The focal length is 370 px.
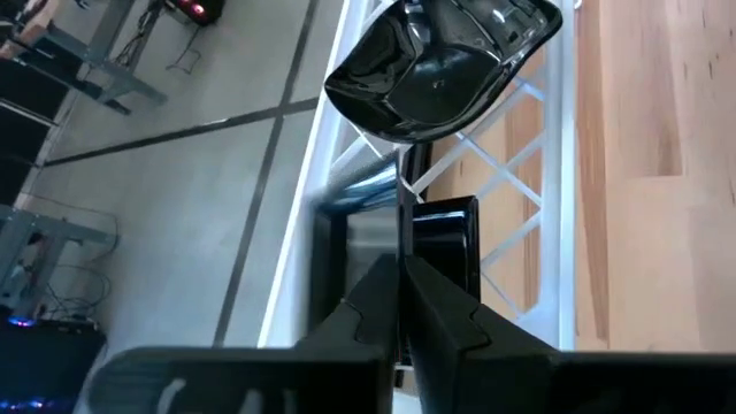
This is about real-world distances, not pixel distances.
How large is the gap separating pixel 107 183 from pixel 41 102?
1.991 m

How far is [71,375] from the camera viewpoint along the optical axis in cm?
220.8

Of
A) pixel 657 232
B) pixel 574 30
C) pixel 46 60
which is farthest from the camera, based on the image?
pixel 46 60

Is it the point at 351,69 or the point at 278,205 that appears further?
the point at 278,205

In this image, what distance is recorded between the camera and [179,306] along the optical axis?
2.059 m

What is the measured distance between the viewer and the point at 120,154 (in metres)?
3.352

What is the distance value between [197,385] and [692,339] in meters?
0.266

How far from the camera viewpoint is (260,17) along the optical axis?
9.160ft

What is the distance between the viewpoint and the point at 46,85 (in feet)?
13.852

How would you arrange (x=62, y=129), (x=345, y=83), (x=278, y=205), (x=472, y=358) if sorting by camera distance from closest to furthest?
(x=472, y=358) → (x=345, y=83) → (x=278, y=205) → (x=62, y=129)

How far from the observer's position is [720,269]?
20.9 cm

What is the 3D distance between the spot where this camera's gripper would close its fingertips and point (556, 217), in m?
0.052

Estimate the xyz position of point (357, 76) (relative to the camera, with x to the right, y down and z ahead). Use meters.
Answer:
(-0.006, -0.062, 0.171)

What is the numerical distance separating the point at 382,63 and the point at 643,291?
8.13 inches

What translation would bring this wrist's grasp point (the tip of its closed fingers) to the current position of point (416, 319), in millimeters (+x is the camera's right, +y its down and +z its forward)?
(0, 5, -25)

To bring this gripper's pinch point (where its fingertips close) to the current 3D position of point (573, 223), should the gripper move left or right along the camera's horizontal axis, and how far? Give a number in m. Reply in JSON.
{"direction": "right", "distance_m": 0.053}

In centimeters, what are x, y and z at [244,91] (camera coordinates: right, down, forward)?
(-85.9, -81.5, 252.7)

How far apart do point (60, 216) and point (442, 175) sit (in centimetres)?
443.6

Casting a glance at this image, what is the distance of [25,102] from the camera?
161.41 inches

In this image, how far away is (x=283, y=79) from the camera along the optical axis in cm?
230.8

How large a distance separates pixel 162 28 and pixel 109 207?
208.3 cm

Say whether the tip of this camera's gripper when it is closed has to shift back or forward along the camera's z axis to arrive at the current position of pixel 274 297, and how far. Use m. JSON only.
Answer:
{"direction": "forward", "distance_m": 0.064}

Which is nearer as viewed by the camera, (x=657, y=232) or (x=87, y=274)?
(x=657, y=232)

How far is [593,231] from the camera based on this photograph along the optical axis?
250 millimetres

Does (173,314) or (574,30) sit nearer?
(574,30)

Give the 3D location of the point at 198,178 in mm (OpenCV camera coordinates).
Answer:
(-1140, -214, 2456)

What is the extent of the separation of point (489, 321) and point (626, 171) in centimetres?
24.4
